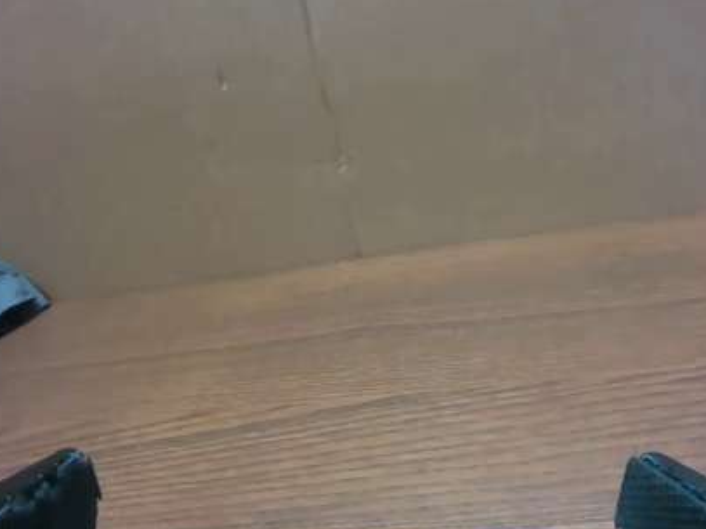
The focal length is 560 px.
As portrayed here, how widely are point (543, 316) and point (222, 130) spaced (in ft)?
1.236

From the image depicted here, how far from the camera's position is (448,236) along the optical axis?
62.7 centimetres

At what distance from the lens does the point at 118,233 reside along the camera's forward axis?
0.673m

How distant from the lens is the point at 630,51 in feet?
1.726

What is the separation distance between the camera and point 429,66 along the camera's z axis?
1.817 ft

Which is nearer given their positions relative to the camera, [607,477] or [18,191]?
[607,477]

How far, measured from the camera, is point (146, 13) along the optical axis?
55.6cm

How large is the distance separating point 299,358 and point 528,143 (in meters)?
0.317

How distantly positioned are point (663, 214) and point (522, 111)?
0.615 feet

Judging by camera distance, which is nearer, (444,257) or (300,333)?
(300,333)

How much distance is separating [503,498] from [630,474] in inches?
9.38

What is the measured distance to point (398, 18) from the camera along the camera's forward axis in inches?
21.16

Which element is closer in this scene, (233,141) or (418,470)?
(418,470)

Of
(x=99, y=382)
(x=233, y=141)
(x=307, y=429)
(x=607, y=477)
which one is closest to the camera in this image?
(x=607, y=477)

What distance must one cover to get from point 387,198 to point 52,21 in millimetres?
384

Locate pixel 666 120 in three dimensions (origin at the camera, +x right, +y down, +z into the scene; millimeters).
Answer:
(308, -141, 548)

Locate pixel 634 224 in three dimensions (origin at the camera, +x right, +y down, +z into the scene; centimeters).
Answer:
(29.5, -4.2, 58.7)

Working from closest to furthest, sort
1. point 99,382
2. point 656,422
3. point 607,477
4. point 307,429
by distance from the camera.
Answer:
1. point 607,477
2. point 656,422
3. point 307,429
4. point 99,382

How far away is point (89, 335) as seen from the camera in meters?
0.618

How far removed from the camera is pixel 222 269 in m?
0.679

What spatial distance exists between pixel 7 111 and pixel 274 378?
0.437 meters

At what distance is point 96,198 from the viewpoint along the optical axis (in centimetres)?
65.4

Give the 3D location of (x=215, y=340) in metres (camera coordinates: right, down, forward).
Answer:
(-0.133, 0.075, 0.548)
